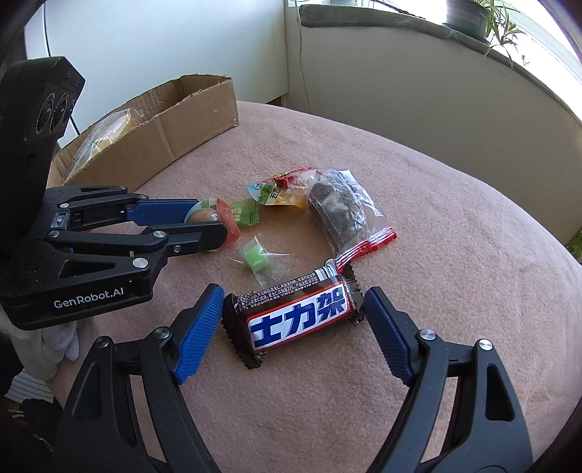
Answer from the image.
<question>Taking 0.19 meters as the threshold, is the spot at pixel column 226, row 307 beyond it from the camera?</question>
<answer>Nope.</answer>
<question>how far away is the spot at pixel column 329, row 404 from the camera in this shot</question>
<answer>Approximately 0.088 meters.</answer>
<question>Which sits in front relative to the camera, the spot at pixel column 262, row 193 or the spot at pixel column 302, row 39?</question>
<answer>The spot at pixel column 262, row 193 is nearer the lens.</answer>
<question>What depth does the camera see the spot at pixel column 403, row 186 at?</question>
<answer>Close to 0.179 meters.</answer>
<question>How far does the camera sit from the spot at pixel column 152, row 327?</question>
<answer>It's 0.111 meters away.</answer>
